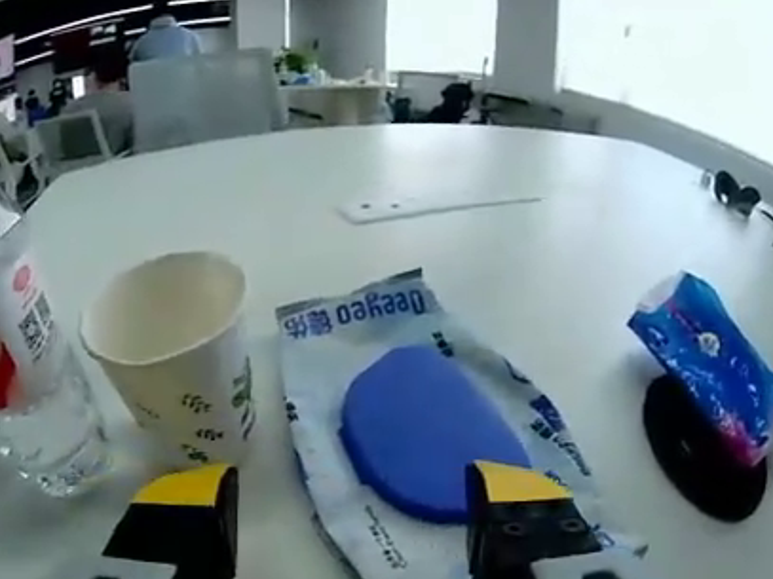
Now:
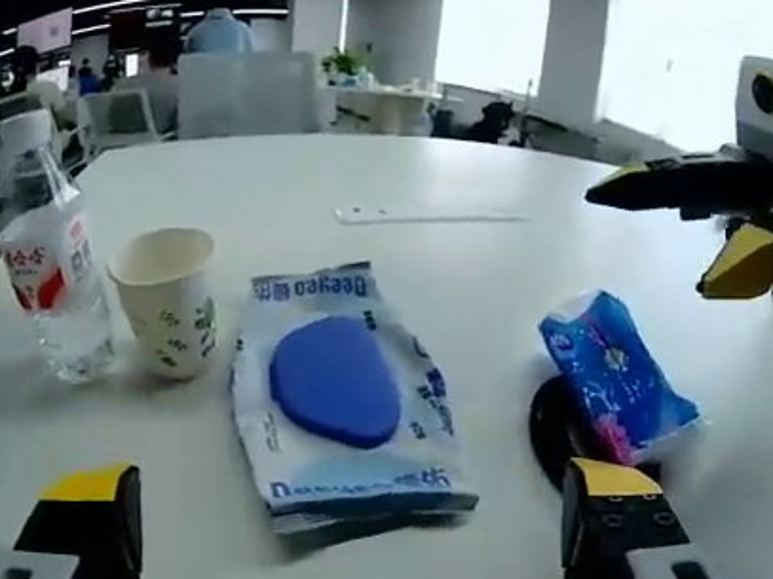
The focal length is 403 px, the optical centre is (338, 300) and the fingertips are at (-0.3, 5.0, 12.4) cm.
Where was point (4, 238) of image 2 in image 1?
out of view
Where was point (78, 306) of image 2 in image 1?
[47, 393]
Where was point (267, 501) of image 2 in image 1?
out of view
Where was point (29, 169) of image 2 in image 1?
out of view
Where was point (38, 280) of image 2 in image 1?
out of view
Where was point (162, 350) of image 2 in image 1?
[189, 444]
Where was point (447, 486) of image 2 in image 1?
[613, 545]
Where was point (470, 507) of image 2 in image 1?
[640, 561]
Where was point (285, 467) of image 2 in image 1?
out of view
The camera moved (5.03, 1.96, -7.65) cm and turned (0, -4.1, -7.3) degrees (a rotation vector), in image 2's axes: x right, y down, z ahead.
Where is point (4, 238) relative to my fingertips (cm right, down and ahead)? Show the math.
In image 1: out of view, so can't triangulate
Estimated depth ≈ 16.4 cm
Right of the camera ≈ -18.5 cm
Down from the camera ≈ -3.5 cm
From the fingertips = (right, down, depth) - fingertips = (-18.5, -3.5, 16.4) - (-0.3, 5.0, 12.4) = (-18.2, -8.5, 4.0) cm
Between the fingers? no
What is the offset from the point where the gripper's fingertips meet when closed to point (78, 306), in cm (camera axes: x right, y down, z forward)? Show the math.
In image 1: (47, 393)
Lens distortion: too large to triangulate
Estimated depth ≈ 20.5 cm
Right of the camera ≈ -15.5 cm
Down from the camera ≈ 0.4 cm
From the fingertips = (right, down, depth) - fingertips = (-15.5, 0.4, 20.5) - (-0.3, 5.0, 12.4) = (-15.2, -4.6, 8.1) cm
Between the fingers? no
